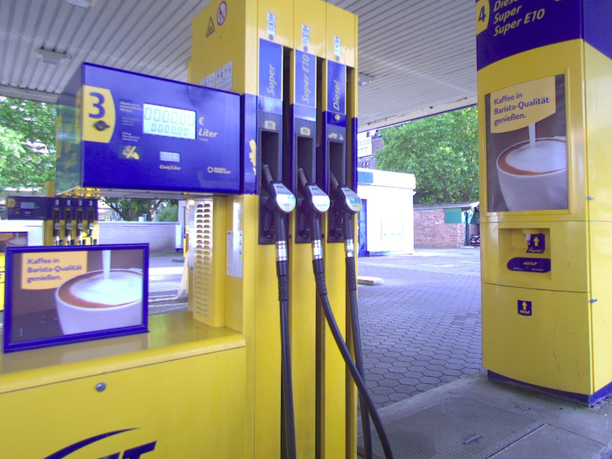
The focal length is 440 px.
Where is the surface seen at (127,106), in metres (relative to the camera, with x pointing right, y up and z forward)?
(-0.56, 0.38, 1.41)

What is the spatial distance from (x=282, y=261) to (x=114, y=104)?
62.1ft

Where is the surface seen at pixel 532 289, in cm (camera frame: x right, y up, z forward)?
(557, -142, 1067)

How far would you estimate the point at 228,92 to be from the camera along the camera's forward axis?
139 cm

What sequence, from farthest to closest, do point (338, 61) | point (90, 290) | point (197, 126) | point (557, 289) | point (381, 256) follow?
1. point (381, 256)
2. point (557, 289)
3. point (90, 290)
4. point (338, 61)
5. point (197, 126)

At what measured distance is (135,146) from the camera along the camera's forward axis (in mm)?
1227

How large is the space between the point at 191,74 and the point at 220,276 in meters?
7.77

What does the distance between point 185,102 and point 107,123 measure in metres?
0.28

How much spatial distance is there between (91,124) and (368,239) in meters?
22.5

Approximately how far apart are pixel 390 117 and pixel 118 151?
42.0ft

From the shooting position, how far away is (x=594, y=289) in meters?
10.9

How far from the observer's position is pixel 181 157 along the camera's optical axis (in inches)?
59.7

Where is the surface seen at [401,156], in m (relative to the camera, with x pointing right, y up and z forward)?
(8.56, 6.26, 38.76)

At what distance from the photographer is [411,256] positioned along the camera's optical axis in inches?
910

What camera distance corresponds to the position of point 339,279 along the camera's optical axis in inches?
430

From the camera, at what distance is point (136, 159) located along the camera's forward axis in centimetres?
123

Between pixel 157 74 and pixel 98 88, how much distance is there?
0.82 feet

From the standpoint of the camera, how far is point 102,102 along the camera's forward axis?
4.48ft

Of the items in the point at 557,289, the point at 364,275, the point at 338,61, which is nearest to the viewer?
the point at 338,61

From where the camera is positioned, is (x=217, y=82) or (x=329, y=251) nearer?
(x=217, y=82)

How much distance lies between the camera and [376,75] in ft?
5.84

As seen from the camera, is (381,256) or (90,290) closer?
(90,290)
